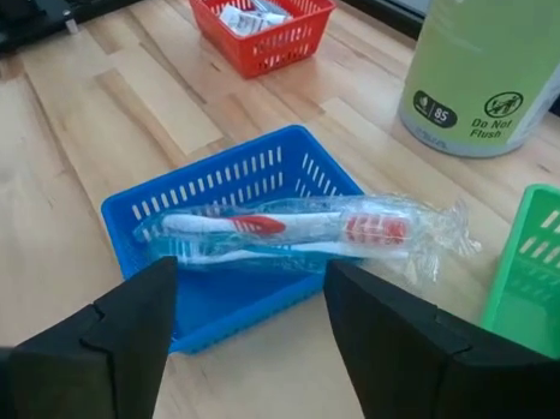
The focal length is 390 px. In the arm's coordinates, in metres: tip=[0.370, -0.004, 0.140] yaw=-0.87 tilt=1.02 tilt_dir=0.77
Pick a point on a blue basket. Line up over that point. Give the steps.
Blue basket: at (238, 196)
Where the gripper would land: (272, 394)
Offset right in the image ≈ -0.015 m
Offset up in the image ≈ 0.139 m
Image right, in the arm's axes = (cos(yaw), sin(yaw)) = (cos(-0.87), sin(-0.87)) = (0.645, -0.764)
Image up, in the arm's axes = (-sin(yaw), cos(yaw)) = (0.764, 0.645)
Move = offset right · image right + offset up · image up = -0.015 · (0.645, -0.764) + 0.139 · (0.764, 0.645) = (0.097, 0.101) m
New position = tip + move = (0.370, -0.004) + (0.097, 0.101) = (0.467, 0.097) m
Length of the move = √(0.097² + 0.101²) = 0.140 m
Already lined up (within 0.02 m)? 0.140 ≥ 0.02, so no
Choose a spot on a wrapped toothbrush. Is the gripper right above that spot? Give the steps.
Wrapped toothbrush: at (304, 228)
Where the gripper would land: (272, 394)
Offset right in the image ≈ 0.024 m
Offset up in the image ≈ 0.067 m
Image right, in the arm's axes = (cos(yaw), sin(yaw)) = (cos(-0.87), sin(-0.87)) = (0.645, -0.764)
Image up, in the arm's axes = (-sin(yaw), cos(yaw)) = (0.764, 0.645)
Move = offset right · image right + offset up · image up = 0.024 · (0.645, -0.764) + 0.067 · (0.764, 0.645) = (0.067, 0.025) m
New position = tip + move = (0.370, -0.004) + (0.067, 0.025) = (0.437, 0.021) m
Length of the move = √(0.067² + 0.025²) = 0.072 m
Lined up (within 0.02 m)? 0.072 ≥ 0.02, so no
